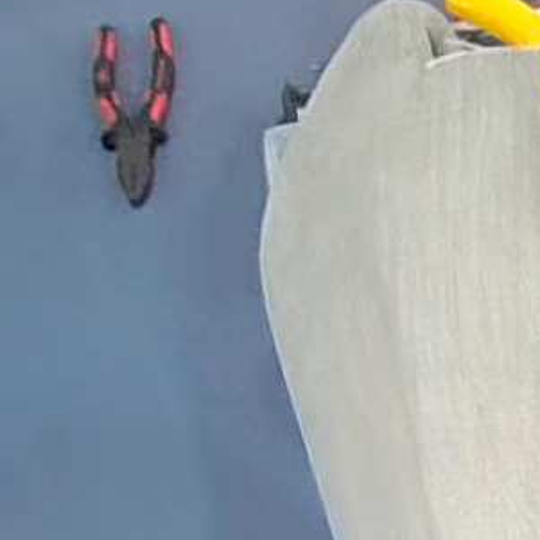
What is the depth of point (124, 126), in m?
0.690
